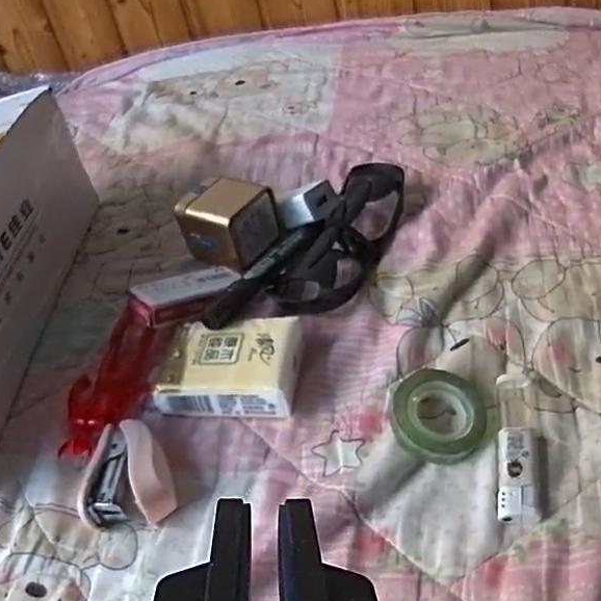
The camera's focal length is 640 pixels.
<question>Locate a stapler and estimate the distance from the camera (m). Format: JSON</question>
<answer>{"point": [107, 491], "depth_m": 0.319}</answer>
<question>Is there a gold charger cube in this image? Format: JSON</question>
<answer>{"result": true}</answer>
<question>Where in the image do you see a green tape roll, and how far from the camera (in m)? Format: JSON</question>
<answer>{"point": [435, 418], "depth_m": 0.315}</answer>
